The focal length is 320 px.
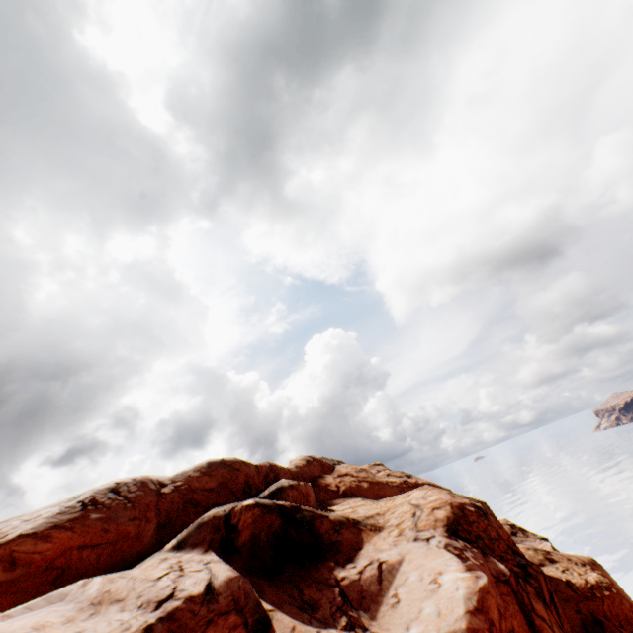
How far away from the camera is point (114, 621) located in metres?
11.6

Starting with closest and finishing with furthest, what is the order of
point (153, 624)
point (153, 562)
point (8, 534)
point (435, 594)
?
point (153, 624) < point (435, 594) < point (153, 562) < point (8, 534)

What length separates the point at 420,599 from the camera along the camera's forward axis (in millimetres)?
14031

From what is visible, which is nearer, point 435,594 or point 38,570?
point 435,594

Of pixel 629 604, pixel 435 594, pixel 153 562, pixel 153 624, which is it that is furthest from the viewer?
pixel 629 604

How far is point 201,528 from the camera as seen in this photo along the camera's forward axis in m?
18.5

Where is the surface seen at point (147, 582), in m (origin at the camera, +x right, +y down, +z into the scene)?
(-7.36, 11.60, 13.82)

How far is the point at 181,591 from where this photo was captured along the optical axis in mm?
13109

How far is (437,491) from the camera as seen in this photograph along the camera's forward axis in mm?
24219

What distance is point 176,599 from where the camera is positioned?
12.7 meters

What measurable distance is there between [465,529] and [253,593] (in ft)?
41.8

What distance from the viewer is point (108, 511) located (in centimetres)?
1945

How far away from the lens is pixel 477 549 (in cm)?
1739

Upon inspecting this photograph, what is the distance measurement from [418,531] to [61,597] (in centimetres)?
1790

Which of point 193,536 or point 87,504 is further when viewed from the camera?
point 87,504

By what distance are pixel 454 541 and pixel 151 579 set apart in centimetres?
1531

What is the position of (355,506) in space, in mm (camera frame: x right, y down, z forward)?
(3159, 15396, 25594)

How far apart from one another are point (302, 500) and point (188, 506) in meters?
8.36

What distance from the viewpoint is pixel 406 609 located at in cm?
1399

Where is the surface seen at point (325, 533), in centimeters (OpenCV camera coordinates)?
(58, 1349, 1967)

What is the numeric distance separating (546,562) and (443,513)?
12.9 metres

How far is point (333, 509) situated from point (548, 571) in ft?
52.9

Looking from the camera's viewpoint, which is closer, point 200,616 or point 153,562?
point 200,616
